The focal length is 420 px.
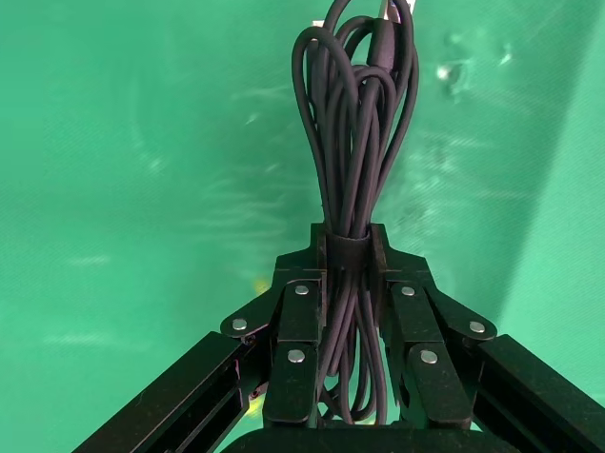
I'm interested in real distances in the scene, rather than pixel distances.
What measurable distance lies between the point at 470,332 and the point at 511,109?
11.8 centimetres

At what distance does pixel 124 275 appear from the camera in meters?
0.209

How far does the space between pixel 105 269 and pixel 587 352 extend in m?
0.246

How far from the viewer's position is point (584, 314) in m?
0.197

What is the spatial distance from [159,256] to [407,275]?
0.419ft

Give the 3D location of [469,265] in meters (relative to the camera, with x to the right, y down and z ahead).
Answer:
(0.080, 0.019, 0.194)

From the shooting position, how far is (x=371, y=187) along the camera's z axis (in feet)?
0.462

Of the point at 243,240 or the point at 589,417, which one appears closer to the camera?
the point at 589,417

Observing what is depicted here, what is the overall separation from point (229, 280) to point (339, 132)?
0.332ft

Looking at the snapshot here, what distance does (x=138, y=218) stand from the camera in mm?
201

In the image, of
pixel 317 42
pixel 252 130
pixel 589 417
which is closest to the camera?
pixel 589 417

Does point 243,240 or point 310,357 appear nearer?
point 310,357

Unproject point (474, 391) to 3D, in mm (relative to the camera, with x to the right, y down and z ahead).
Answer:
(44, 42, 103)

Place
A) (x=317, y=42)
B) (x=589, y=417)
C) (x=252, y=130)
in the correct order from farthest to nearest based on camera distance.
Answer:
1. (x=252, y=130)
2. (x=317, y=42)
3. (x=589, y=417)

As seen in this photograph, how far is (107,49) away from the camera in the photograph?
18.4 cm

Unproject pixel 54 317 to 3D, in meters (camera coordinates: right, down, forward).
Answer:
(-0.126, 0.046, 0.216)

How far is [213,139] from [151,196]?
4.1cm

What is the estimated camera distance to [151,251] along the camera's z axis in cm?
20.5

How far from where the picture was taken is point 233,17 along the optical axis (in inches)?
6.99

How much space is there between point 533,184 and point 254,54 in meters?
0.137

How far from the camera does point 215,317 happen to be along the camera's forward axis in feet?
0.694

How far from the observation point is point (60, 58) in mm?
186
